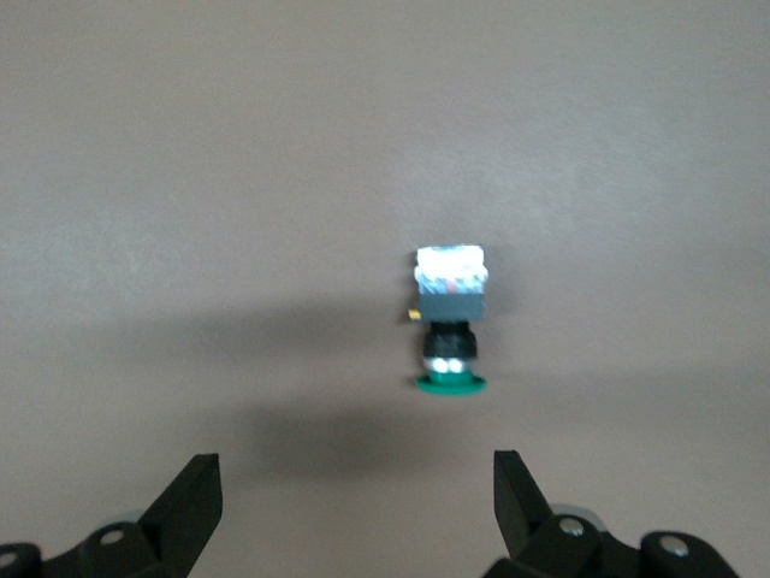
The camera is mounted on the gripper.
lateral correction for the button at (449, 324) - right
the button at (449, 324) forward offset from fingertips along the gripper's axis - 83 millimetres
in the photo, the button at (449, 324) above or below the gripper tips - above
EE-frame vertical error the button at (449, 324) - 33 millimetres up
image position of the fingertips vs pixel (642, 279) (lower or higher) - lower
